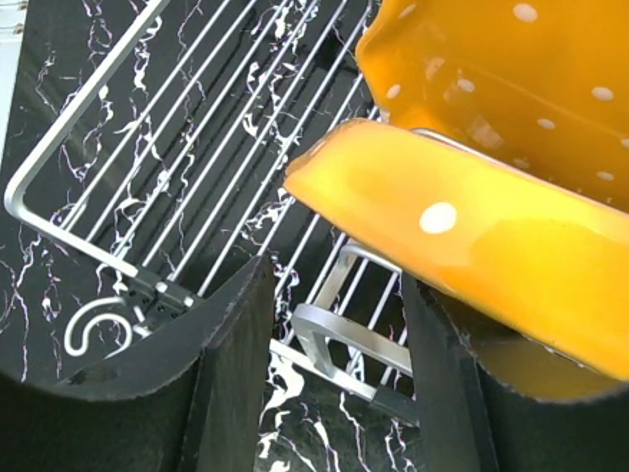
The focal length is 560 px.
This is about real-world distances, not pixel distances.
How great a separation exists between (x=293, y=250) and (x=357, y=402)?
12.7 cm

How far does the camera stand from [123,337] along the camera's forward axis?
439 mm

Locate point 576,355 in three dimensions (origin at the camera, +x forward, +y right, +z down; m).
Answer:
(0.087, 0.041, 0.019)

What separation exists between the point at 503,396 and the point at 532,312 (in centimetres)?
3.0

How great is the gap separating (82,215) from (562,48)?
411 millimetres

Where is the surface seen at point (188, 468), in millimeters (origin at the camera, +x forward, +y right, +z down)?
(72, -16, 29)

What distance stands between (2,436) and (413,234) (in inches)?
3.11

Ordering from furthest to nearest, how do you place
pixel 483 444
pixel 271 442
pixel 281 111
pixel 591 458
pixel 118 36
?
pixel 118 36, pixel 281 111, pixel 271 442, pixel 483 444, pixel 591 458

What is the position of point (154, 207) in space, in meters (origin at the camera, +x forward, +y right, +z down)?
(0.474, -0.133, -0.025)

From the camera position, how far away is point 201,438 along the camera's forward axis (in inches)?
3.04

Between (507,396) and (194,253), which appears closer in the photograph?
(507,396)

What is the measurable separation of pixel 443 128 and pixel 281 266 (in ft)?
0.780

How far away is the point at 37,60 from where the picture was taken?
528 mm

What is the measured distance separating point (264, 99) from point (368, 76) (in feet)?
1.004

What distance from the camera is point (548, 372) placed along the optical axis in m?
0.073

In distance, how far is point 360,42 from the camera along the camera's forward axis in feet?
0.643

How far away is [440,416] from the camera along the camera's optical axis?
0.104m

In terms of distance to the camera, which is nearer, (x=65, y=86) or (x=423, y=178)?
(x=423, y=178)

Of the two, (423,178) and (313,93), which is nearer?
(423,178)

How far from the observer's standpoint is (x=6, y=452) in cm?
4.0

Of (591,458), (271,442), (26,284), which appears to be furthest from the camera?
(26,284)

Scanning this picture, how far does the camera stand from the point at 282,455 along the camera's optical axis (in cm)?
40.8

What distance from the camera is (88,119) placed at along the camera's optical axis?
1.653 ft
